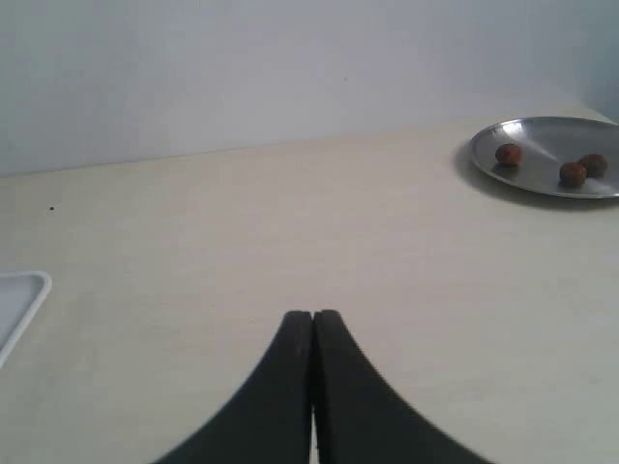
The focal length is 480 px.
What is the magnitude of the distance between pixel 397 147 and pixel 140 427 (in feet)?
1.504

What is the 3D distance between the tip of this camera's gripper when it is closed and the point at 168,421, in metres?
0.239

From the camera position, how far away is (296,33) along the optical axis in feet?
1.989

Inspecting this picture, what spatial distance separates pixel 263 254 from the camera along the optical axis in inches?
18.07

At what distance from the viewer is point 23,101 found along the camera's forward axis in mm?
623

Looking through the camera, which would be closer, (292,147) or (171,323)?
(171,323)

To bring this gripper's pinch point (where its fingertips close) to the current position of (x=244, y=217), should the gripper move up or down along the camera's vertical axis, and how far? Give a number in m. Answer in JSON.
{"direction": "up", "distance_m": 0.029}

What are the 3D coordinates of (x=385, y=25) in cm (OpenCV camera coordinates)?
(9.9, -23.9, 61.1)

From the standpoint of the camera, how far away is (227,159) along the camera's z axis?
64.5 cm

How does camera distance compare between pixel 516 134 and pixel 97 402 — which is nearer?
pixel 97 402

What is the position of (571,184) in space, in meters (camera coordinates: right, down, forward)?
(0.275, -0.031, 0.503)

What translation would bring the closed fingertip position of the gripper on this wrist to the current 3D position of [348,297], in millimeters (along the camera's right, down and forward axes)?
(33, 37, 279)

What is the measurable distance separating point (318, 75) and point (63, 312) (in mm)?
418

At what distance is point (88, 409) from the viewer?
0.327m

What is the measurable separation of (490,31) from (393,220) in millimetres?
319

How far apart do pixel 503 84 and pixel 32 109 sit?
2.089 ft

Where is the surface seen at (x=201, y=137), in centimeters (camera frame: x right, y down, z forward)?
(-15.0, -10.7, 67.4)

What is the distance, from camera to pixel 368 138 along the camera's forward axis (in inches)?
26.40

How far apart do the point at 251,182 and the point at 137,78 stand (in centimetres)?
20.6

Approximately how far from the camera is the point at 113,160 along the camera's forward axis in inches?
26.85

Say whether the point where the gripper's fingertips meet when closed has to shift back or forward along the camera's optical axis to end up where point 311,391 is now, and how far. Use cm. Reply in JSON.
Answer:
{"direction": "back", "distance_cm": 2.3}

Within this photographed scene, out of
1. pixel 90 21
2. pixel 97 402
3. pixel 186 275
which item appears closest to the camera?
pixel 97 402

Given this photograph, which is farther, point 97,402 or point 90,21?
point 90,21

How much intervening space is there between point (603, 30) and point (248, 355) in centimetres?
62.9

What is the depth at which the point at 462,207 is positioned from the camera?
49.9 centimetres

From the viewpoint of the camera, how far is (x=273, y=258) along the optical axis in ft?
1.483

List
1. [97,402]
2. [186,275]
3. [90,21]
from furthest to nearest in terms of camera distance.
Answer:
[90,21] > [186,275] > [97,402]
